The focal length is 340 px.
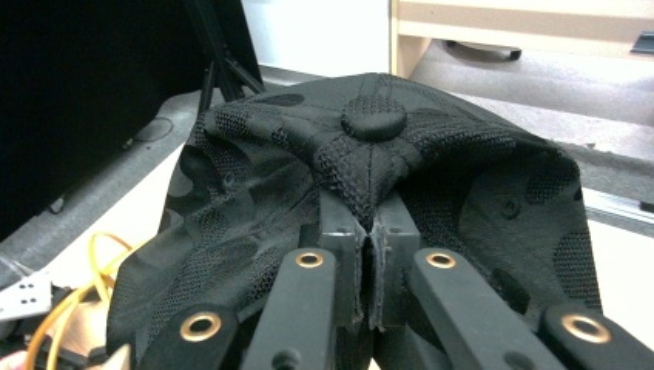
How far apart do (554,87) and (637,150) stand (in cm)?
45.0

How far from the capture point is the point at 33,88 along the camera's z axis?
122.1 centimetres

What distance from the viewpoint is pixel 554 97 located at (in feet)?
4.897

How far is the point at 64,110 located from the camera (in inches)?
52.75

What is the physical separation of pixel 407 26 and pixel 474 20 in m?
0.259

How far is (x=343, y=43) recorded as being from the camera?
5.094 feet

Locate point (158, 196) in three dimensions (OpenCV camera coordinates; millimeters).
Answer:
(-300, 19, 597)

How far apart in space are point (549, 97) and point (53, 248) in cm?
222.9

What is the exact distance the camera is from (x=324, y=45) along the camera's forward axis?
5.289 ft

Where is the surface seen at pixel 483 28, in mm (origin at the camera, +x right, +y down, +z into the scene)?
(618, -617, 1300)

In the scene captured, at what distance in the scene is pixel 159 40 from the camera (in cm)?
159.7

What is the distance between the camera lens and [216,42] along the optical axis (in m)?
1.433

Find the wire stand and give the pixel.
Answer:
[73, 307]

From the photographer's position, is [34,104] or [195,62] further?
[195,62]

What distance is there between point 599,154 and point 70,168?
7.110 ft

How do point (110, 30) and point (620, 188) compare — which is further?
point (110, 30)

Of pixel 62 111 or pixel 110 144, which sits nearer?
pixel 62 111

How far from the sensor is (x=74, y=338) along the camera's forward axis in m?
0.443
